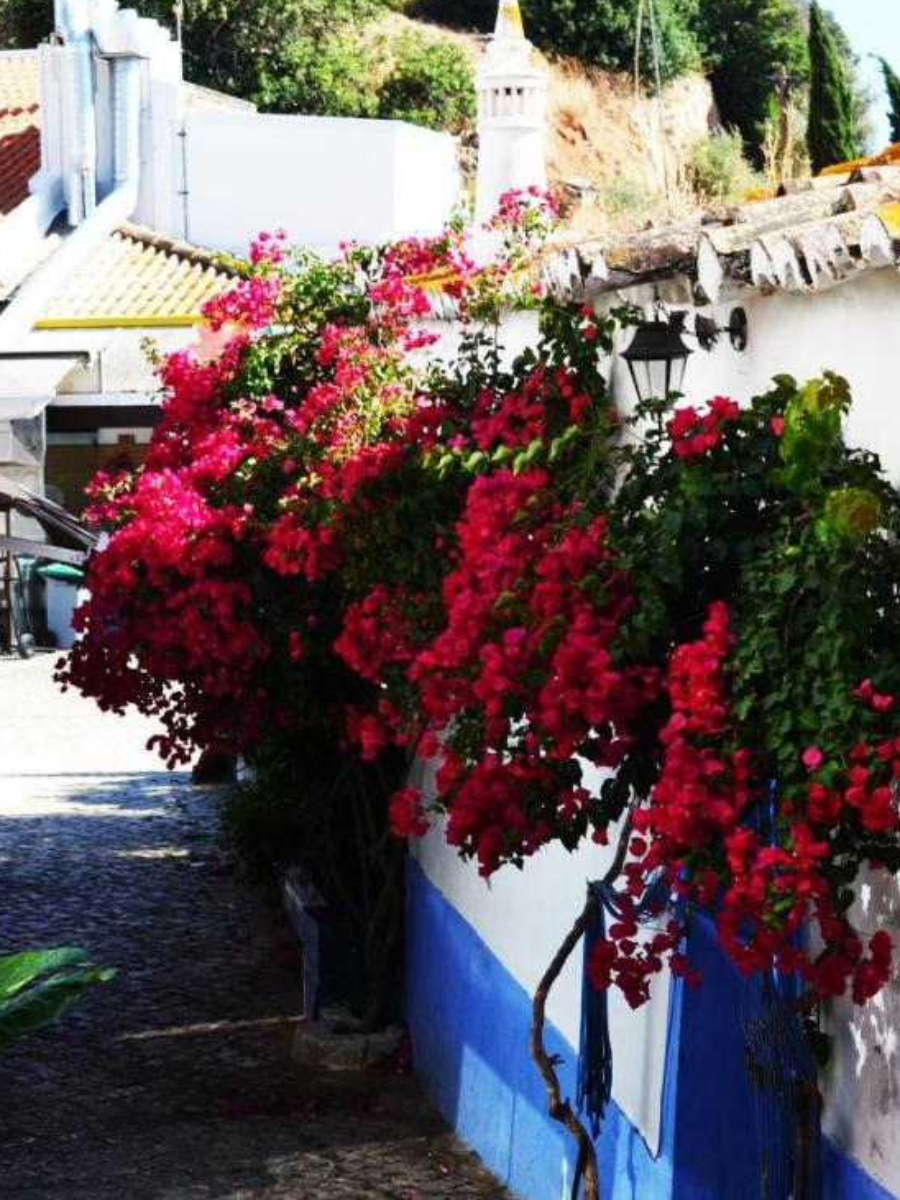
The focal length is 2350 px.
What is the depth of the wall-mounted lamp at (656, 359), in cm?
698.4
